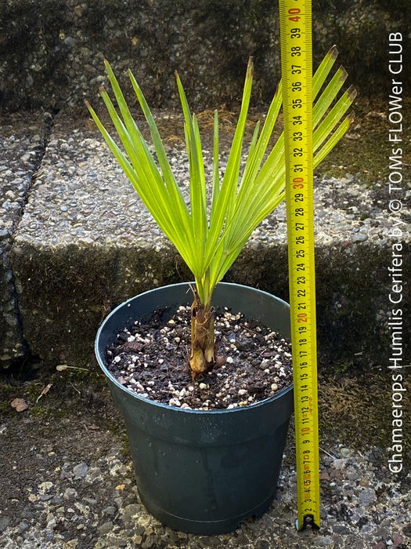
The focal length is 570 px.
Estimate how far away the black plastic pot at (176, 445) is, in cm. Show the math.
Edges: (190, 283), (190, 533)
True size ~ 20.7 cm
Apparent size = 533 - 283 = 250 px
Distance = focal length * true size / apparent size = 570 * 20.7 / 250 = 47.2 cm
